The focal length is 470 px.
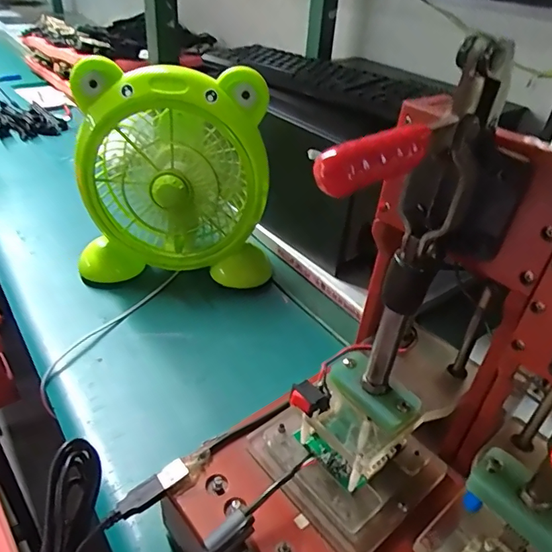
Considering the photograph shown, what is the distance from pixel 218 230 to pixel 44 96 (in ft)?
3.465

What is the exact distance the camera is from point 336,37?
3.247 feet

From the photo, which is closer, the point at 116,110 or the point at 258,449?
the point at 258,449

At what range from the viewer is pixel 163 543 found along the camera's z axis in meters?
0.382

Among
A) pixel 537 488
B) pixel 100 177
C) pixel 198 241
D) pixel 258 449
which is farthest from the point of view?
pixel 198 241

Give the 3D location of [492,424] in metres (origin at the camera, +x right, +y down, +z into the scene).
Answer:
(0.158, 0.109, 0.341)

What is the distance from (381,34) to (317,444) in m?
1.001

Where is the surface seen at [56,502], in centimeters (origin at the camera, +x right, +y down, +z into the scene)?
(-15.1, 15.6, 32.0)

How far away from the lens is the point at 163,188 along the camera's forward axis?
1.844 ft

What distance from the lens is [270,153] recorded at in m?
0.587

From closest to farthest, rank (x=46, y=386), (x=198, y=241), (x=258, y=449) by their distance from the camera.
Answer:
(x=258, y=449), (x=46, y=386), (x=198, y=241)

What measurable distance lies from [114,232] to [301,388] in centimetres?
41.1

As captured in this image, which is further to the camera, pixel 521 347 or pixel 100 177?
pixel 100 177

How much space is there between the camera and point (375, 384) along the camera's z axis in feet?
1.007

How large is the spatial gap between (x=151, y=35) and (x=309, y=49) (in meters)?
0.374

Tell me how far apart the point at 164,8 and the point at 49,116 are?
556mm

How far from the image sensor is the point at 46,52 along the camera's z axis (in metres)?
1.385

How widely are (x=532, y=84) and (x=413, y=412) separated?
26.70 inches

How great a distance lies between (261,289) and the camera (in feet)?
2.114

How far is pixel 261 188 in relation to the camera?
0.593 m

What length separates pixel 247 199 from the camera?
23.62 inches

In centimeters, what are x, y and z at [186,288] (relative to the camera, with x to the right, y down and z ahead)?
(-12.3, 1.7, 64.1)

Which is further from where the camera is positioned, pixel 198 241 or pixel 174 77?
pixel 198 241
